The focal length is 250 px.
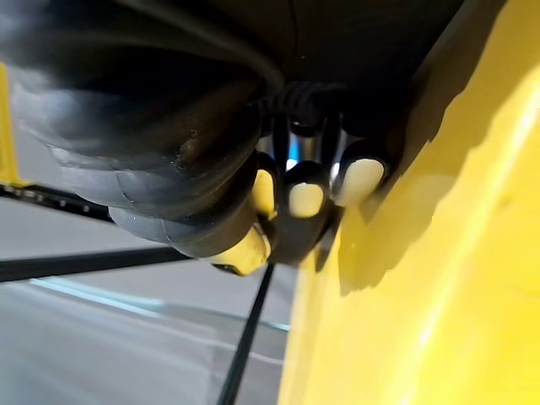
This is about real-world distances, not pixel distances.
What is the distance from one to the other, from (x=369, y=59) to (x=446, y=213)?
48mm

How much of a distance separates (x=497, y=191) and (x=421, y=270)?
27mm

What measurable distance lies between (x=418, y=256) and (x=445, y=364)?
0.090 ft

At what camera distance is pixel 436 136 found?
0.07 m

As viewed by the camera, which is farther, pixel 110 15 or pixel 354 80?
pixel 354 80

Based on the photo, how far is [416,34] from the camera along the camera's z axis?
0.213 feet

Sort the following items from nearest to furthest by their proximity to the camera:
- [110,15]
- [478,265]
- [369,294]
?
1. [110,15]
2. [478,265]
3. [369,294]

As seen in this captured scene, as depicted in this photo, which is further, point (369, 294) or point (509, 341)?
point (369, 294)

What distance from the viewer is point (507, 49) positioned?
0.05 metres

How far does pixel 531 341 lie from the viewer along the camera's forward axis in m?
0.04

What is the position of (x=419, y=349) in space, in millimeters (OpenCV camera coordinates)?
(40, 35, 65)

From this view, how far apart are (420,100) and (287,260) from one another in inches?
5.01

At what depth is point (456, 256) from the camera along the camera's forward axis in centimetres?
6.5

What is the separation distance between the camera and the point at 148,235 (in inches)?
3.04

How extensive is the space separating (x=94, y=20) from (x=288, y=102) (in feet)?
0.22

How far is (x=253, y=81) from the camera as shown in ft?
0.20

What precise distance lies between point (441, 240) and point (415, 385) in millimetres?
39

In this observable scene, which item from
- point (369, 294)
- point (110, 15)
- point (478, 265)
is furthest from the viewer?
point (369, 294)

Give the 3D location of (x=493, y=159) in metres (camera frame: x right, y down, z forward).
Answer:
(0.056, -0.013, 0.062)

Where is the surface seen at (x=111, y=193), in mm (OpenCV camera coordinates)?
(-36, -4, 61)

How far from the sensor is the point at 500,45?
0.05 m

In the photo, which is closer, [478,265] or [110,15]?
[110,15]

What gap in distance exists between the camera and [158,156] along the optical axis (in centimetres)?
5.2
